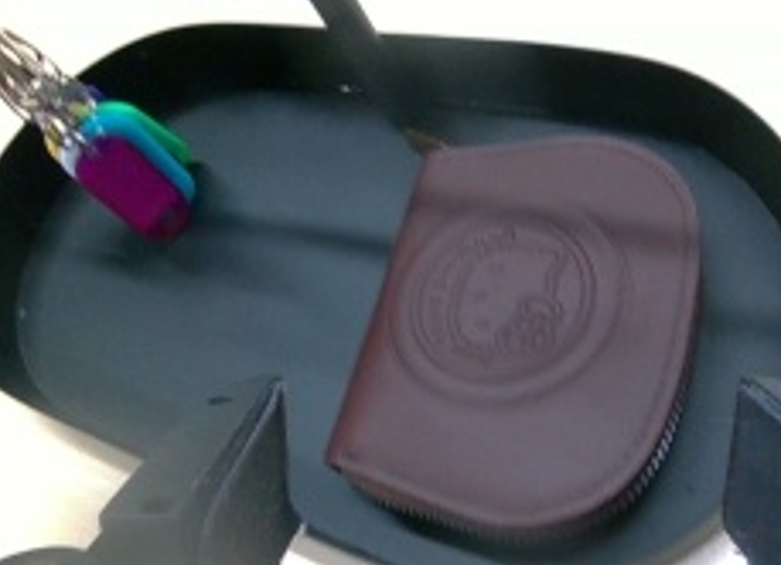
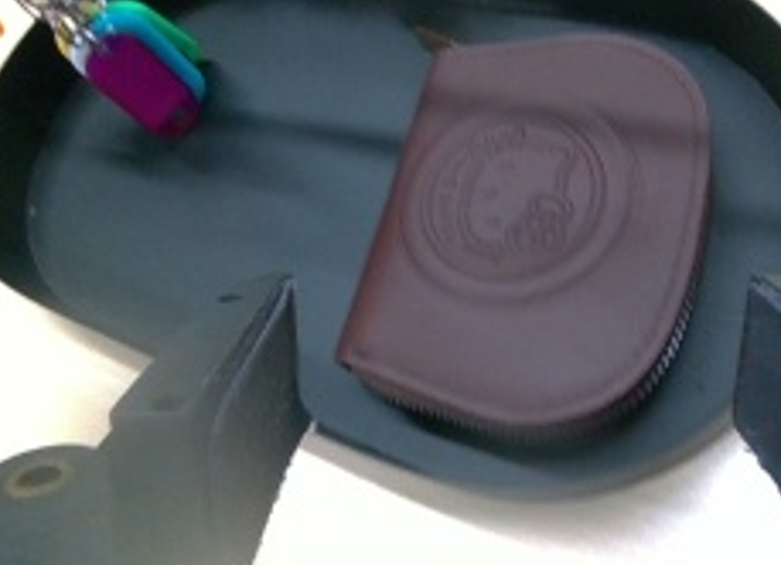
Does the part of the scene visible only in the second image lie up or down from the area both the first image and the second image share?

Down

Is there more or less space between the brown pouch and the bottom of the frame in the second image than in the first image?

More

